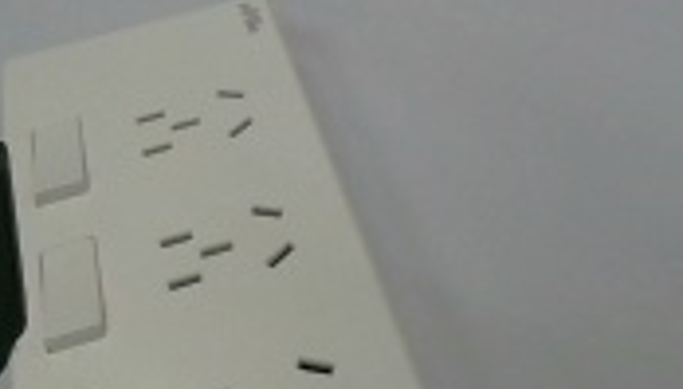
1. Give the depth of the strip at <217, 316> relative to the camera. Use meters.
0.195
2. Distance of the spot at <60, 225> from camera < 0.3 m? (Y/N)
Y
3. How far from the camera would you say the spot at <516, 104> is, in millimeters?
260
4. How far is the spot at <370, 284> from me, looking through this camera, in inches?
7.7
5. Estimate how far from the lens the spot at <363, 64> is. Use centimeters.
27.7
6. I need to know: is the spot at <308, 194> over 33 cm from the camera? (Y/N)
N
